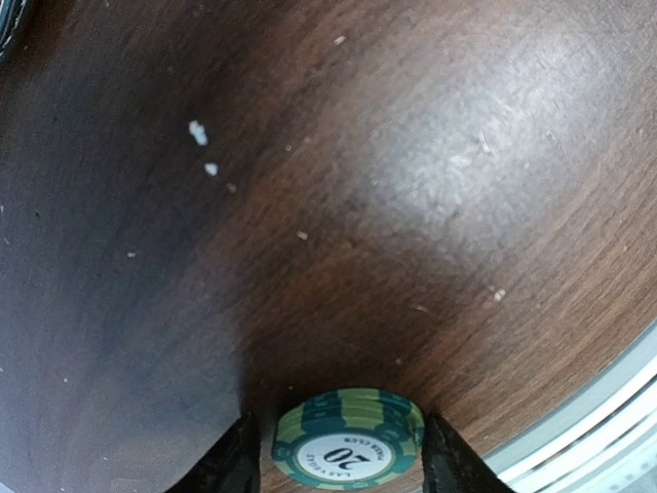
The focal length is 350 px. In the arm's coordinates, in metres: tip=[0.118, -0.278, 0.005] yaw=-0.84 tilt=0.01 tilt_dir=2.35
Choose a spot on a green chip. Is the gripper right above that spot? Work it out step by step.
Green chip: pixel (350, 439)
Spot straight below the gripper: (341, 436)
Error right in the picture ≈ 0.002 m
Error up in the picture ≈ 0.013 m
Picture right, in the arm's axes = (cos(yaw), sin(yaw)) = (cos(-0.84), sin(-0.84)) = (0.667, -0.745)
Picture up, in the arm's axes = (-sin(yaw), cos(yaw)) = (0.745, 0.667)
Move = error right * picture right + error up * picture up = 0.002 * (0.667, -0.745) + 0.013 * (0.745, 0.667) = (0.011, 0.007) m
New position = tip + move = (0.118, -0.278) + (0.011, 0.007) = (0.129, -0.271) m
Length of the move = sqrt(0.011^2 + 0.007^2) = 0.013 m
Lined up (within 0.02 m)? 0.013 < 0.02, so yes
